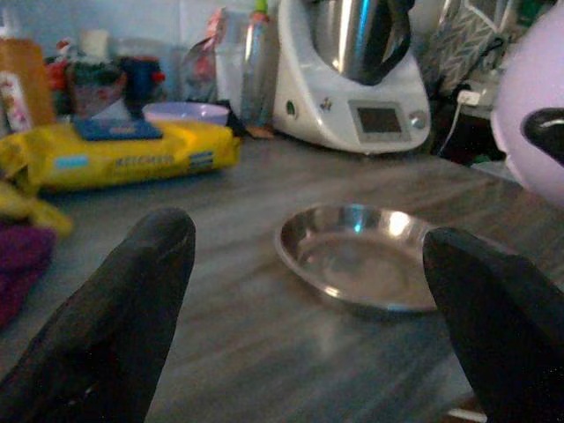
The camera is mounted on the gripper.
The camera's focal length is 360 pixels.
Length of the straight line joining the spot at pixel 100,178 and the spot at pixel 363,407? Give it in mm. About 332 mm, straight-line.
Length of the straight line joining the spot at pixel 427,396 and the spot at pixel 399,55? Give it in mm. About 556 mm, straight-line.
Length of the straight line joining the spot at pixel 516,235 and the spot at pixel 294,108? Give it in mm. About 407 mm, straight-line.
